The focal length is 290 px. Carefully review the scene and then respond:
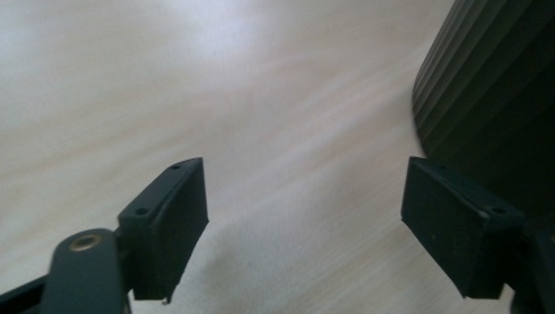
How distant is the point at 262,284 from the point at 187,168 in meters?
0.063

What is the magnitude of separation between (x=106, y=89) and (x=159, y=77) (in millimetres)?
31

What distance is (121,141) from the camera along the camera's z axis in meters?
0.152

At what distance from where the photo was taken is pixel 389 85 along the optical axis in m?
0.182

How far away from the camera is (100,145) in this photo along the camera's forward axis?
0.494 feet

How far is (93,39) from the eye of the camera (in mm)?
191

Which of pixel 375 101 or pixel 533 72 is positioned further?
pixel 375 101

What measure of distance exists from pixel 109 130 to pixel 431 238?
0.161 m

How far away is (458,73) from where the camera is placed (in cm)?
12.5

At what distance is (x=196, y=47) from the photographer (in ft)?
0.629

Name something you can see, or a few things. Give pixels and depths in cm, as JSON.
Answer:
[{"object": "table", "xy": [262, 98], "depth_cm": 17.2}]

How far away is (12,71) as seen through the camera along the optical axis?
0.174m

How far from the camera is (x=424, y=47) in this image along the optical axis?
0.202 metres

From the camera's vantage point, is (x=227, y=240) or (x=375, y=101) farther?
(x=375, y=101)

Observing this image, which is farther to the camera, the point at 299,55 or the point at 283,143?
the point at 299,55

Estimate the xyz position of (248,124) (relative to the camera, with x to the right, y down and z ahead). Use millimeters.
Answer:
(-17, -18, 162)

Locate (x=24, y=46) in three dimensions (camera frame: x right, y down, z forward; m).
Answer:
(-0.166, -0.073, 0.185)

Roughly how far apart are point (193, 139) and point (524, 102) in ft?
0.473
